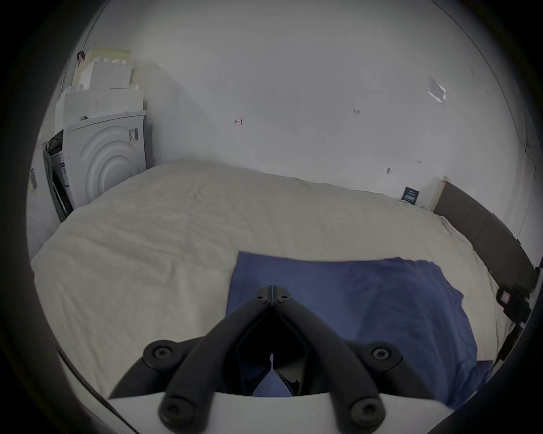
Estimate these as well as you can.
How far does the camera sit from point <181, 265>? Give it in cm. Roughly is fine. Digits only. 25
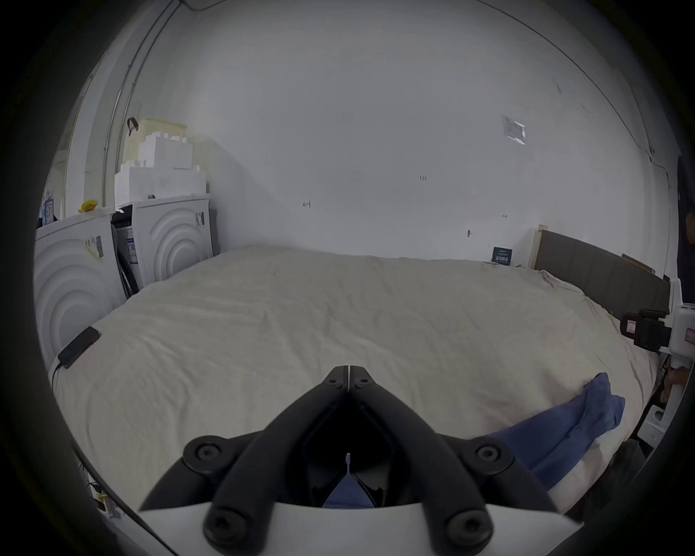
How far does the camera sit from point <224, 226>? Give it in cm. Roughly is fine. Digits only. 116
